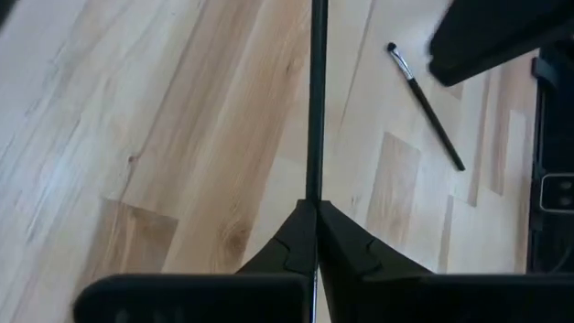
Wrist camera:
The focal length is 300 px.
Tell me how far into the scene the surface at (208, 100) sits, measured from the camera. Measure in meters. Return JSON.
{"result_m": 0.183}
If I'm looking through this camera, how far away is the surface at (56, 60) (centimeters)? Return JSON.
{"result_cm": 15.0}
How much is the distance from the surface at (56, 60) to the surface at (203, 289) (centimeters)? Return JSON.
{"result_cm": 17.1}
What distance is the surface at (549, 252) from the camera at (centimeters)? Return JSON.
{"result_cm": 32.4}
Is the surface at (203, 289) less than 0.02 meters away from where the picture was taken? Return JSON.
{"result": false}
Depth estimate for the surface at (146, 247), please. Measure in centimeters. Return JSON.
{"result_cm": 15.9}
